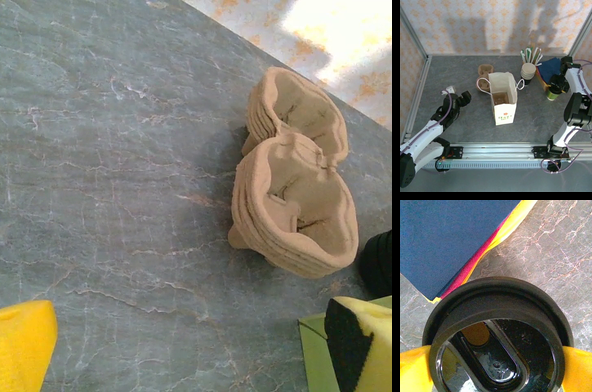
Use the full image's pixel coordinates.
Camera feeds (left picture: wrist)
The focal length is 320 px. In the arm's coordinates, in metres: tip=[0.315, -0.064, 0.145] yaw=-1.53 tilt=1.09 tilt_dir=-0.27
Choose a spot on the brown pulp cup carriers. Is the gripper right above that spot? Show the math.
Brown pulp cup carriers: at (294, 196)
Going straight down, the gripper lands at: (82, 357)
Offset right in the image ≈ 0.163 m
Offset up in the image ≈ 0.137 m
Image right, in the arm's axes = (cos(yaw), sin(yaw)) = (cos(-1.53), sin(-1.53)) = (0.041, -0.999)
Image up, in the arm's axes = (-sin(yaw), cos(yaw)) = (0.999, 0.041)
Move = offset right · image right + offset up · image up = 0.163 · (0.041, -0.999) + 0.137 · (0.999, 0.041) = (0.144, -0.157) m
New position = tip + move = (0.315, -0.064) + (0.144, -0.157) = (0.459, -0.221) m
Length of the move = √(0.144² + (-0.157)²) = 0.213 m
Lined up (within 0.02 m)? 0.213 ≥ 0.02, so no
